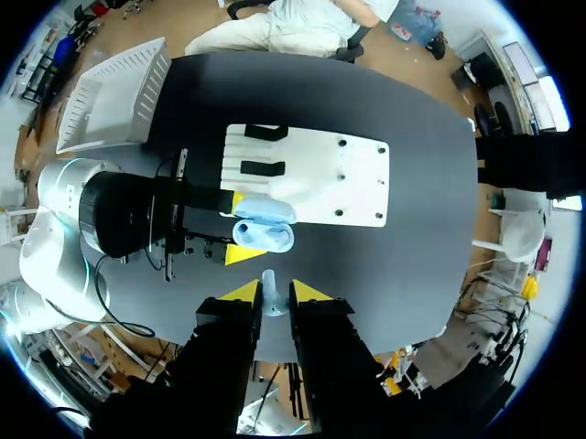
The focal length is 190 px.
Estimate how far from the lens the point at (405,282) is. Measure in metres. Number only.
0.35
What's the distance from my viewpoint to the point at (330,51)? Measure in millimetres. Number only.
526
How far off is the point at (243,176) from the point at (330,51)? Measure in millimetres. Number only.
641
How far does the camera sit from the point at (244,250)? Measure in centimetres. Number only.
17
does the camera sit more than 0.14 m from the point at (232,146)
yes
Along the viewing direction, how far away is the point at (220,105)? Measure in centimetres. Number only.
31
